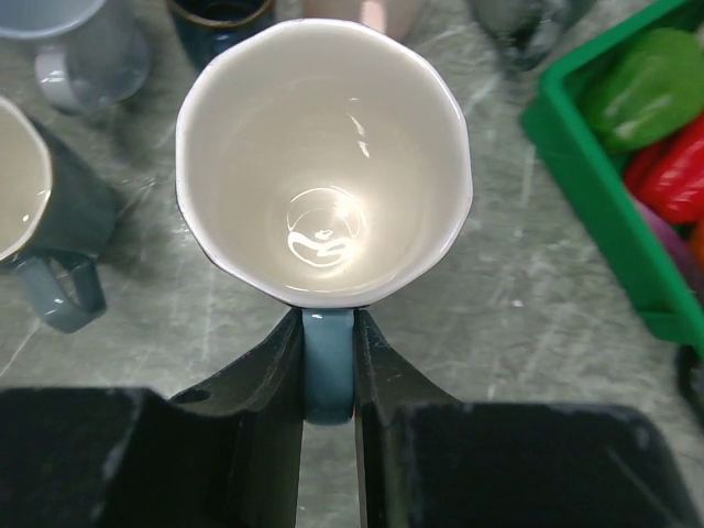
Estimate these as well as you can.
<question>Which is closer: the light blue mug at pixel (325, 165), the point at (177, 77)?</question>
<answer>The light blue mug at pixel (325, 165)</answer>
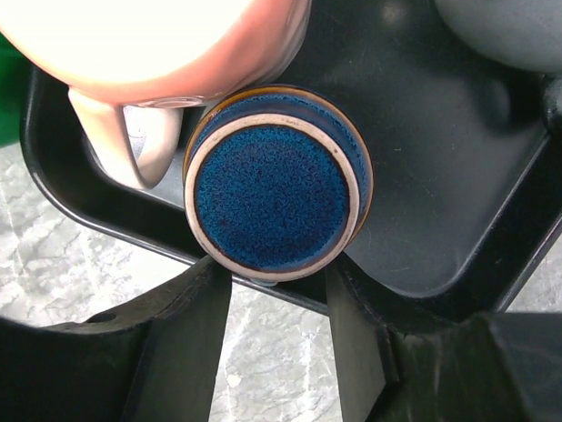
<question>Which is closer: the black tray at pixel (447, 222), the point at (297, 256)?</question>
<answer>The point at (297, 256)</answer>
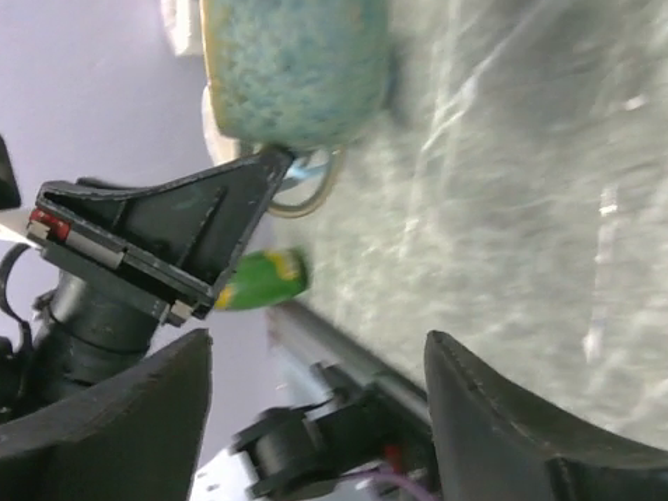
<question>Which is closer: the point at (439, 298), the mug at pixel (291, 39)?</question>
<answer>The mug at pixel (291, 39)</answer>
